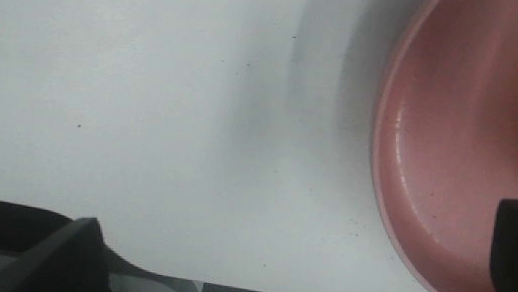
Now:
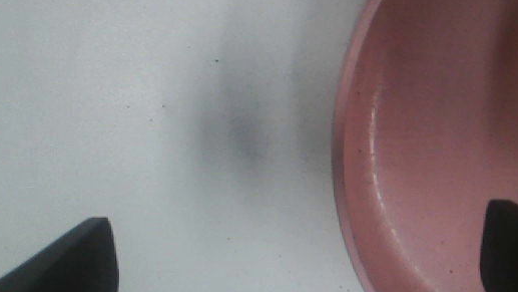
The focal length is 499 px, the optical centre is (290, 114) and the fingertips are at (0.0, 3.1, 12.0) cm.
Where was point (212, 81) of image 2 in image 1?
[286, 51]
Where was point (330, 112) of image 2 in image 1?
[372, 89]
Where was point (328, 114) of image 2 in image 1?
[368, 89]
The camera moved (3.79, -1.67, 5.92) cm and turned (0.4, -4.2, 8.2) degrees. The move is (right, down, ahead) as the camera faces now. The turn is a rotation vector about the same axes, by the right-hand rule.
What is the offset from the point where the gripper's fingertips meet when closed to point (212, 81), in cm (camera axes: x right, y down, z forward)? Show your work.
In image 1: (286, 51)
Lens distortion: small
Corrected for the turn = (286, 51) rotated by (-0.4, 4.2, -8.2) degrees = (314, 53)
Shift in x = 314 - 212 = 102 px
Pixels from centre = 314 - 290 = 24 px
Depth = (focal length * move right - pixels from centre * move ahead) / shift = (499 * 3.79 - 24 * 5.92) / 102 = (1891.21 - 142.08) / 102 = 1749.13 / 102 = 17.1 cm
Right of the camera = (x - centre x) * depth / focal length = (212 - 290) * 17.1 / 499 = -2.7 cm
Down from the camera = (y - centre y) * depth / focal length = (81 - 114) * 17.1 / 499 = -1.1 cm
Offset = (right, down, depth) - fingertips = (-2.7, -1.1, 17.1) - (0.0, 3.1, 12.0) = (-2.7, -4.2, 5.1) cm
Between the fingers? no
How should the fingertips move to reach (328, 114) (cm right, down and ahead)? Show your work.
In image 1: (368, 89)
Lens distortion: small
Corrected for the turn = (368, 89) rotated by (-0.4, 4.2, -8.2) degrees = (402, 79)
Shift in x = 402 - 328 = 74 px
Pixels from centre = 402 - 290 = 112 px
Depth = (focal length * move right - pixels from centre * move ahead) / shift = (499 * 3.79 - 112 * 5.92) / 74 = (1891.21 - 663.04) / 74 = 1228.17 / 74 = 16.6 cm
Right of the camera = (x - centre x) * depth / focal length = (328 - 290) * 16.6 / 499 = 1.3 cm
Down from the camera = (y - centre y) * depth / focal length = (114 - 114) * 16.6 / 499 = 0.0 cm
Offset = (right, down, depth) - fingertips = (1.3, 0.0, 16.6) - (0.0, 3.1, 12.0) = (1.3, -3.1, 4.6) cm
Between the fingers? no
